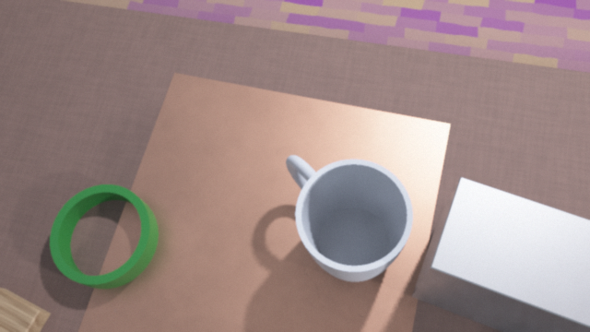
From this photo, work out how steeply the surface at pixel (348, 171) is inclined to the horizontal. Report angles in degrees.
88

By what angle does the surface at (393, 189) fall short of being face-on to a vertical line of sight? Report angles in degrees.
87

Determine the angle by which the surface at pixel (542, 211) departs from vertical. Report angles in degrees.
90

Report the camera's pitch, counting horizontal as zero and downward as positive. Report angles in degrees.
68

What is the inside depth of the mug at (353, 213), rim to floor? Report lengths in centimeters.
9

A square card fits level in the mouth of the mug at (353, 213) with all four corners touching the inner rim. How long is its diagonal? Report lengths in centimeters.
8

